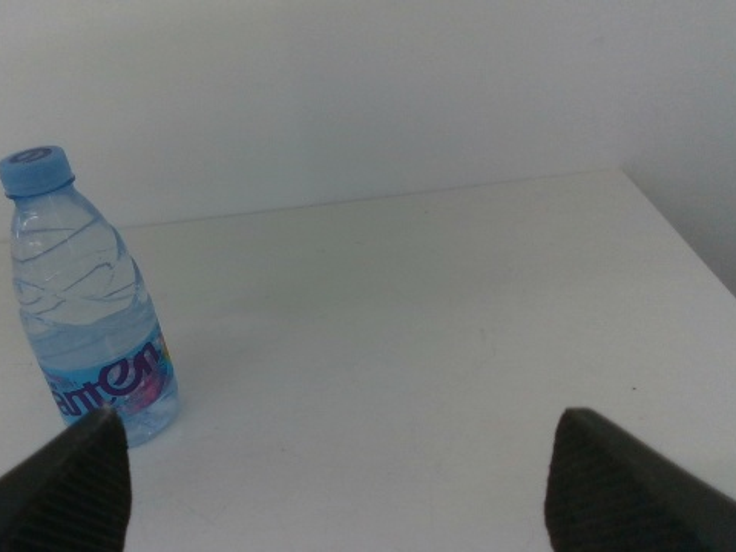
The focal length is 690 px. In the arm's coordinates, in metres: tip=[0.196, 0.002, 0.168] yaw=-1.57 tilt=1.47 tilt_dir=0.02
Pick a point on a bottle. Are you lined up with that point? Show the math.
Bottle: pixel (89, 299)
Spot straight below the gripper: below the picture
Error right in the picture ≈ -0.122 m
Error up in the picture ≈ 0.207 m
Picture right, in the arm's axes = (cos(yaw), sin(yaw)) = (cos(-1.57), sin(-1.57)) = (0.001, -1.000)
Picture up, in the arm's axes = (-sin(yaw), cos(yaw)) = (1.000, 0.001)
Move = error right * picture right + error up * picture up = -0.122 * (0.001, -1.000) + 0.207 * (1.000, 0.001) = (0.207, 0.122) m
Goal = tip + move = (0.196, 0.002) + (0.207, 0.122) = (0.403, 0.124) m
Distance to move = sqrt(0.207^2 + 0.122^2) = 0.240 m
Lined up (within 0.02 m)? 0.240 >= 0.02, so no
